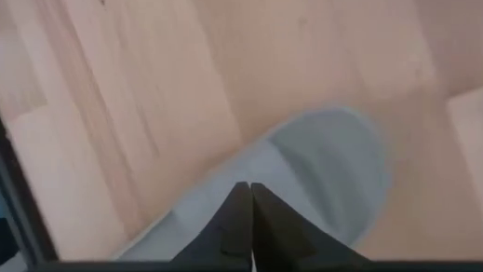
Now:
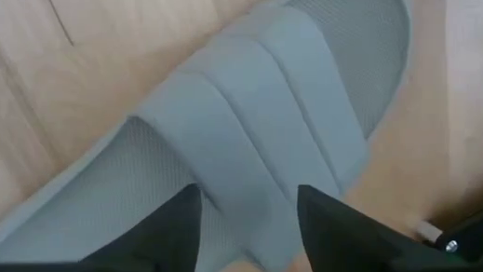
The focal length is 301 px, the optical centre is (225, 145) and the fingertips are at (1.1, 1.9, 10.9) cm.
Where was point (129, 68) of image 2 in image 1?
[188, 168]
